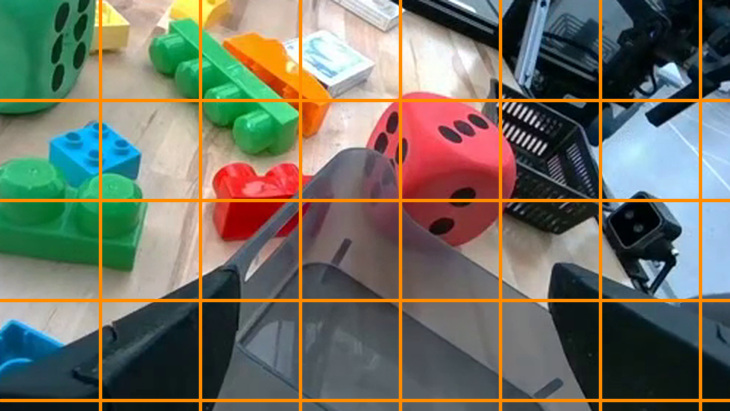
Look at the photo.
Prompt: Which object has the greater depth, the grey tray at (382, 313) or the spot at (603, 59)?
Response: spot at (603, 59)

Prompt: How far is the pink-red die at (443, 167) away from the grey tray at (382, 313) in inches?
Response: 3.7

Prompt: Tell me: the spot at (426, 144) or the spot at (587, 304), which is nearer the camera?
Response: spot at (587, 304)

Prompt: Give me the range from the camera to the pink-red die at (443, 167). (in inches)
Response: 11.3

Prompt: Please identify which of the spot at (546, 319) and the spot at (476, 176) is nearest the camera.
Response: spot at (546, 319)

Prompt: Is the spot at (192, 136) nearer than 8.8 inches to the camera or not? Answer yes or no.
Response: no

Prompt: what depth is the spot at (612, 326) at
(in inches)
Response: 3.4

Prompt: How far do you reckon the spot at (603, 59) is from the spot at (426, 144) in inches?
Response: 28.4

